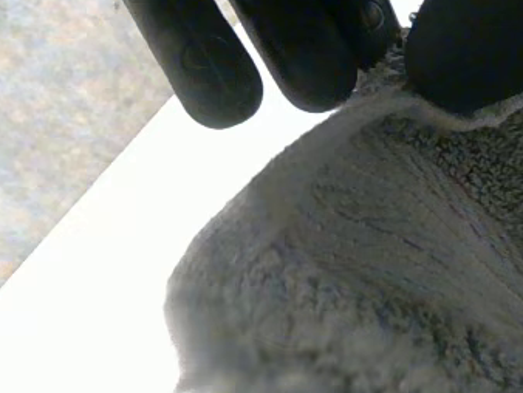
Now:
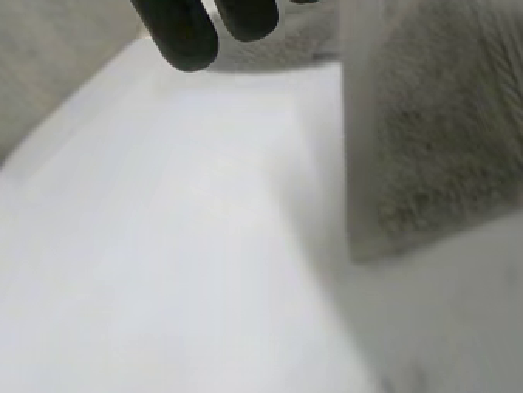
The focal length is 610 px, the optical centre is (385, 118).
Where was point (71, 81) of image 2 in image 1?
[28, 241]
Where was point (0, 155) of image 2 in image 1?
out of view
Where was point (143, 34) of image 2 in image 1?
[99, 182]
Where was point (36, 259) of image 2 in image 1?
out of view
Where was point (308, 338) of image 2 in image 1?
out of view
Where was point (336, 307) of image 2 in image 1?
out of view
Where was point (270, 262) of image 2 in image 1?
out of view
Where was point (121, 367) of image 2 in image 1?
out of view
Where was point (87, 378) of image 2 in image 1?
out of view
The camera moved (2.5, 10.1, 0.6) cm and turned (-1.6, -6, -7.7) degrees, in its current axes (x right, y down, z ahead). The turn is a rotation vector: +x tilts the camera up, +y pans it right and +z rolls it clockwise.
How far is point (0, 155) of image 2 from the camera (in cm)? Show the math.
Same point in image 1: out of view, so can't triangulate
Estimated depth: about 63.5 cm
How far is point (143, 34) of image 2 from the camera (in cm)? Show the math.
Same point in image 1: (99, 182)
Lens distortion: small
Without the rotation = (99, 182) rotated by (1.6, 6, 7.7) degrees = (169, 130)
Shift in y = 130 - 34 = 96 px
Pixels from centre = 130 - 118 = 12 px
Depth = (focal length * move down - pixels from centre * move ahead) / shift = (610 * 10.1 - 12 * 0.6) / 96 = (6161 - 7.2) / 96 = 6153.8 / 96 = 64.1 cm
